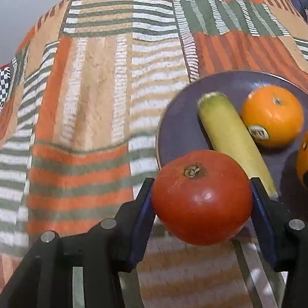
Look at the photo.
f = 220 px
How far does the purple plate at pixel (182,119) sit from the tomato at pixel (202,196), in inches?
5.3 in.
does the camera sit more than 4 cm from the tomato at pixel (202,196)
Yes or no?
Yes.
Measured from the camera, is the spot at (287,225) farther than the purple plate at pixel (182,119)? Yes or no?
No.
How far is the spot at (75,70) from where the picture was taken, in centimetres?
26.2 cm.
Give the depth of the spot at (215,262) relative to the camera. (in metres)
0.153 m.
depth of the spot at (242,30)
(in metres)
0.298 m.
